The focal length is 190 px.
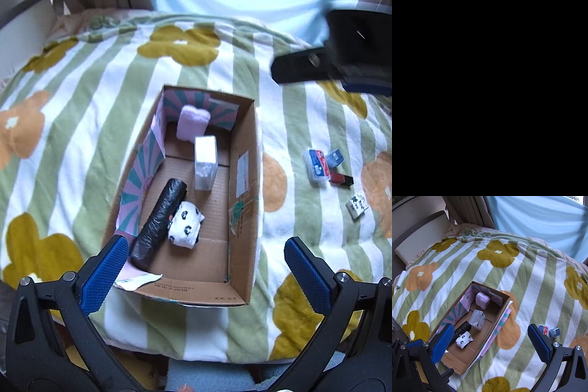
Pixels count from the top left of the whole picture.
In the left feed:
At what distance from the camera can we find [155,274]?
0.860 ft

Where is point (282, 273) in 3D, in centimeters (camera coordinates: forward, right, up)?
(26.8, 14.3, -13.2)

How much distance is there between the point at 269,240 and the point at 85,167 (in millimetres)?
368

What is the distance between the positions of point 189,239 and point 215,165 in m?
0.109

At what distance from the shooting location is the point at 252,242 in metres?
0.203

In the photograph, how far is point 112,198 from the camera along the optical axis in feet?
0.976

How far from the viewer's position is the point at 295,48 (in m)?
0.435

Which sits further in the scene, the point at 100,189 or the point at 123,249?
the point at 100,189

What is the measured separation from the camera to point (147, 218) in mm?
294

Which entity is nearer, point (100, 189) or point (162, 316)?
point (162, 316)

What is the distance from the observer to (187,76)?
1.239ft

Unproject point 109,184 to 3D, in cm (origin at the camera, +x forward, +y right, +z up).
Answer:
(30.3, -15.3, 1.9)

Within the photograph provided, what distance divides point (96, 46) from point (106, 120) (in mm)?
424

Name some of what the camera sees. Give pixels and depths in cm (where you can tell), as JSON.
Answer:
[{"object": "cardboard box", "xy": [245, 187], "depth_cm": 25.2}, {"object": "black roll", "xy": [159, 225], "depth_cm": 26.9}, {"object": "clear cotton-swab case", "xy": [205, 162]}, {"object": "white printed packet", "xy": [358, 205], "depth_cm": 31.0}, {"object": "white spotted sock", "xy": [185, 225], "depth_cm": 26.1}, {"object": "small grey-blue box", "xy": [336, 157], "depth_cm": 33.6}]

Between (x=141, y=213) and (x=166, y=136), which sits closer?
(x=141, y=213)

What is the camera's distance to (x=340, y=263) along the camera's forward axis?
0.900 ft

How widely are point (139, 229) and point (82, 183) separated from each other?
0.462 ft

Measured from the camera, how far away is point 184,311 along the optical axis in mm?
244
